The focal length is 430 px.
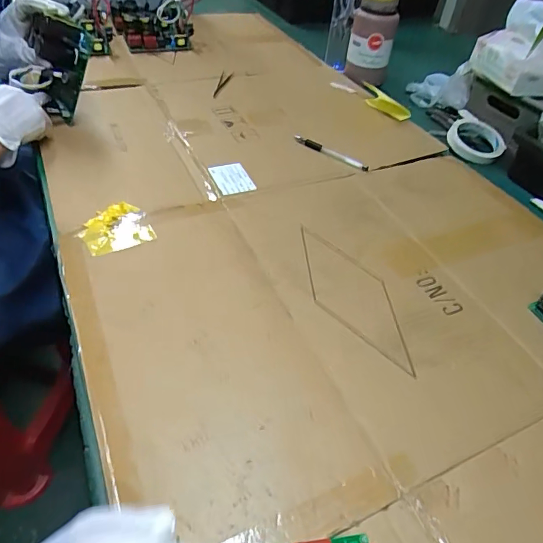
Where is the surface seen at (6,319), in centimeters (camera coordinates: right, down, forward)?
(-40.3, 7.3, 65.5)

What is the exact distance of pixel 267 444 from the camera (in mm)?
349

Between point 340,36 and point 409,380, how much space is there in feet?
2.822

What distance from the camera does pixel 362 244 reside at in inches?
21.26

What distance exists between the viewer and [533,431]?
38.5 centimetres

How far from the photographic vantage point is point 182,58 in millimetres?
944

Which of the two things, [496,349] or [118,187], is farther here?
[118,187]

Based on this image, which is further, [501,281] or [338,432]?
[501,281]

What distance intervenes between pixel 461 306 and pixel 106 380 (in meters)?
0.381

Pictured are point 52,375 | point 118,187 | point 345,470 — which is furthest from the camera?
point 52,375

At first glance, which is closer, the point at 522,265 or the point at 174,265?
the point at 174,265

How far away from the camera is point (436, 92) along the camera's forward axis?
0.950 m

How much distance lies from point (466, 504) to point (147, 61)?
0.952 meters

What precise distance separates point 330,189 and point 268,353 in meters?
0.307

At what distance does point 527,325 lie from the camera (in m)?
0.478

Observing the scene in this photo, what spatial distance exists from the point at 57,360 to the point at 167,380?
0.860 meters

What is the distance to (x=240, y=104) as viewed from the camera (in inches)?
30.59

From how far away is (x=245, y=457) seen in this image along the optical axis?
0.339 meters

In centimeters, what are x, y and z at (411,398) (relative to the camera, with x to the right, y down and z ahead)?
(12.9, 11.7, 39.8)

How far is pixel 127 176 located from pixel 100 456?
42.3cm

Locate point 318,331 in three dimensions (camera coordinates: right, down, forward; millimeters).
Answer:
(48, 61, 441)

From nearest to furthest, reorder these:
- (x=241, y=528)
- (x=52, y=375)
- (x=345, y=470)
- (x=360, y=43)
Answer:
(x=241, y=528) < (x=345, y=470) < (x=360, y=43) < (x=52, y=375)

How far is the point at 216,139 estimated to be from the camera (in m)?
0.694
